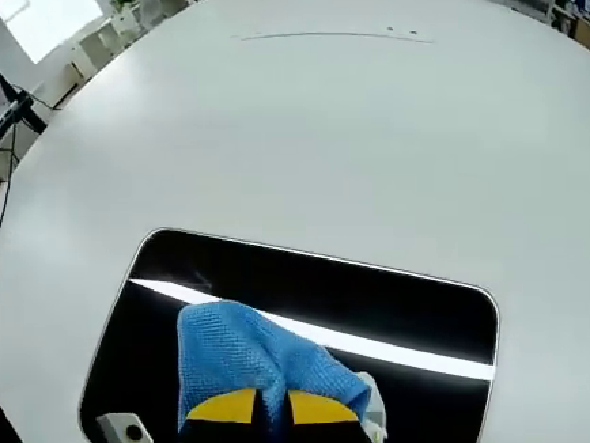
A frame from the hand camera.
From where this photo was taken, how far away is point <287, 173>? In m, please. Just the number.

0.205

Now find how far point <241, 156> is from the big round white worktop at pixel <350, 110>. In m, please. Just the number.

0.104

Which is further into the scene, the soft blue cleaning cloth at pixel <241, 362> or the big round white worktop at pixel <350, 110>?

big round white worktop

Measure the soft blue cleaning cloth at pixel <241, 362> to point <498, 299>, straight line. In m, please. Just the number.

0.144

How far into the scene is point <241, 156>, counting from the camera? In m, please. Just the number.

0.225

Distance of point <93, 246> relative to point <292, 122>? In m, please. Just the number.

0.205

